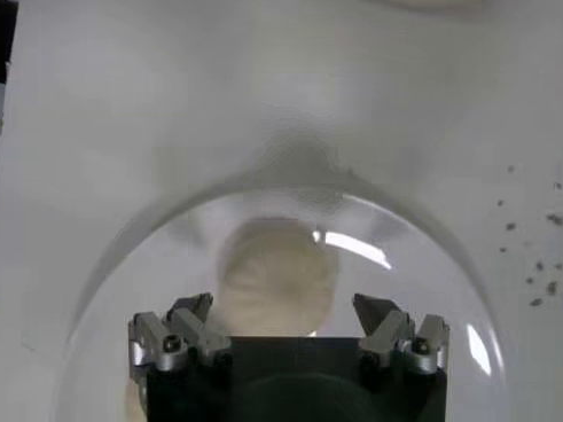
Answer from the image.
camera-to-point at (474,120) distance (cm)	32
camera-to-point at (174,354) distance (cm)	14
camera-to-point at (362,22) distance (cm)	31
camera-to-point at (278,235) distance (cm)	28
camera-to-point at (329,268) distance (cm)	29
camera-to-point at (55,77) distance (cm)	27
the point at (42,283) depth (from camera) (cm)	26
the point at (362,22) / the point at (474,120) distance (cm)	12
